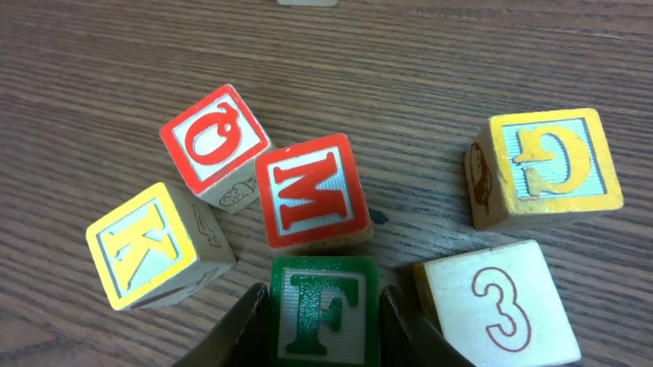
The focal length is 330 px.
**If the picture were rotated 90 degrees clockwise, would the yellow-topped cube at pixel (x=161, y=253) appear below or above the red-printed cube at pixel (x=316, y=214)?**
above

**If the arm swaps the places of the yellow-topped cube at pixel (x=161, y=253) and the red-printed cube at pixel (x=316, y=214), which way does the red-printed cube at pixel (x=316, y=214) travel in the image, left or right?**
left

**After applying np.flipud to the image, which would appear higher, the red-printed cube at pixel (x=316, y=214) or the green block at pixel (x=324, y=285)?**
the green block

